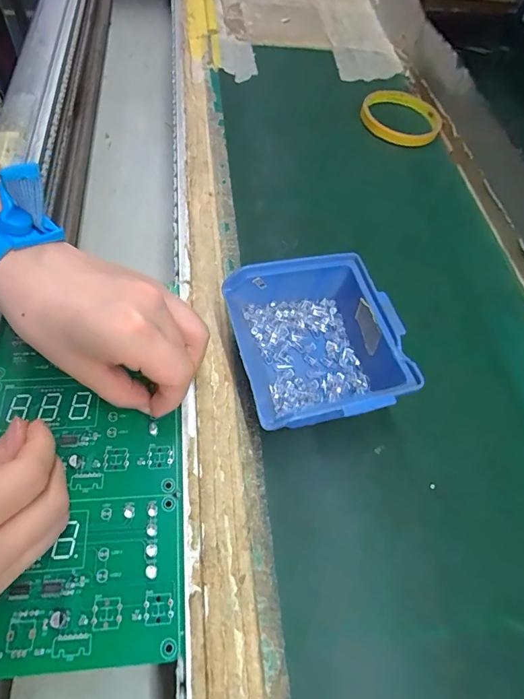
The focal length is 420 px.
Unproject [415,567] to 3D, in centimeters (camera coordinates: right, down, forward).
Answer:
(8.0, 11.5, 24.8)

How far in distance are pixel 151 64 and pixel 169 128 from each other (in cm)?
21.0

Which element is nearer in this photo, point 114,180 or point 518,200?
point 518,200

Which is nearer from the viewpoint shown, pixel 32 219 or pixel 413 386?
pixel 32 219

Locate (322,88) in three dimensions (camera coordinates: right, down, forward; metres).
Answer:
(0.068, -0.307, 0.474)

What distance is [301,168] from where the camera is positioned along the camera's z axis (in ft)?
1.319

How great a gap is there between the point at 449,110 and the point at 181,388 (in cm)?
44.4

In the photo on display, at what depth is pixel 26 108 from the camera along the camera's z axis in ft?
1.223

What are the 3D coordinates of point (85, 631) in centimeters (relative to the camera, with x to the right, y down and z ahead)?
(-9.1, 14.1, 21.7)

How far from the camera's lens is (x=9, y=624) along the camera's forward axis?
0.697 ft

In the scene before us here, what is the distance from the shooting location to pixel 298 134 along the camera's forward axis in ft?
1.389

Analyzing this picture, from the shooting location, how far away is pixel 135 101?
1.999 feet

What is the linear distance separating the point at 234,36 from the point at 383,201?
0.309 m

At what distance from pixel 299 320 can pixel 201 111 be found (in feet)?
0.877

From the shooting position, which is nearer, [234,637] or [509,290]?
[234,637]

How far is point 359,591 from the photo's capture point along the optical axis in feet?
0.782

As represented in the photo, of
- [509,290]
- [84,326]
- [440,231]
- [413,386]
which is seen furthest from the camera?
[440,231]

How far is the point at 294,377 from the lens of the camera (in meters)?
0.285

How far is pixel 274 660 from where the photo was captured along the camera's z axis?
0.217m

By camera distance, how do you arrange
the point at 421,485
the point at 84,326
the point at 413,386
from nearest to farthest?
the point at 84,326 < the point at 413,386 < the point at 421,485

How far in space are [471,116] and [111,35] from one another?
619 mm

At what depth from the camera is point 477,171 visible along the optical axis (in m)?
0.406

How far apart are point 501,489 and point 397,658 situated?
0.115 meters
